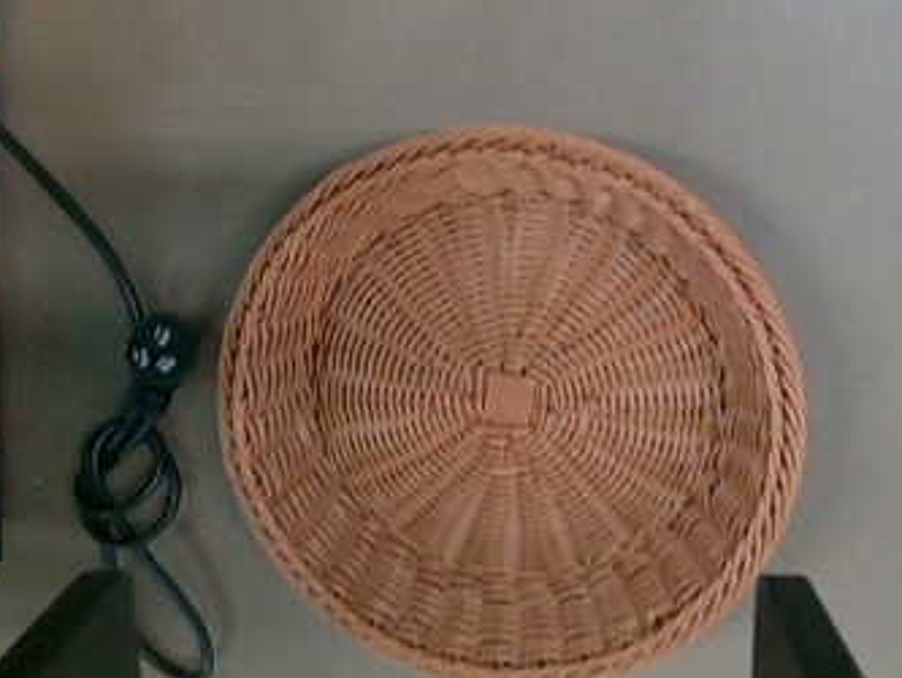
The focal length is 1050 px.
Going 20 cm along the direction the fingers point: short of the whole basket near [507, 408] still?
yes

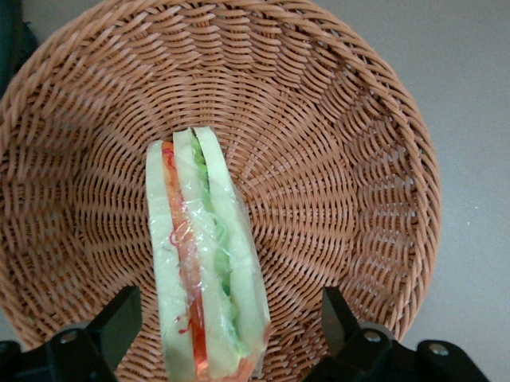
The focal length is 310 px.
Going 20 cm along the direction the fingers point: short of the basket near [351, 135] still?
no

